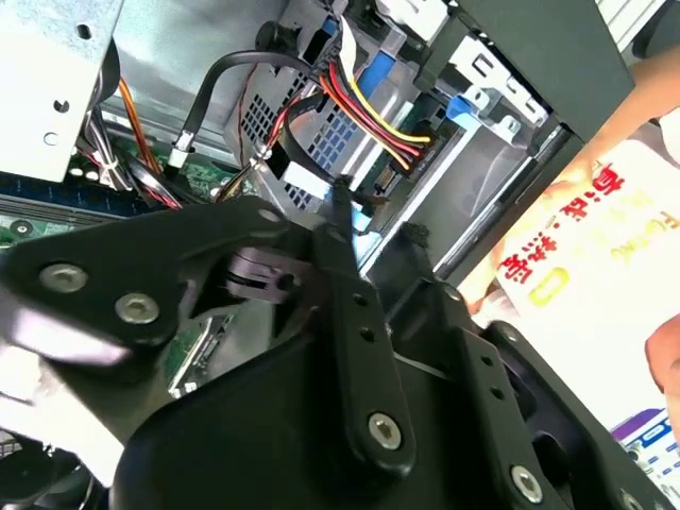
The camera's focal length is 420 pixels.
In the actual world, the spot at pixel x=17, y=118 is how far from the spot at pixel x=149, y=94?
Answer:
7.1 in.
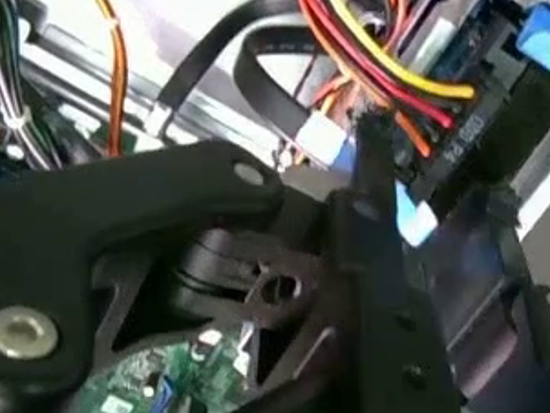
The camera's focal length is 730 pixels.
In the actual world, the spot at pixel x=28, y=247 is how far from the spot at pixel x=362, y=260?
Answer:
1.7 in.
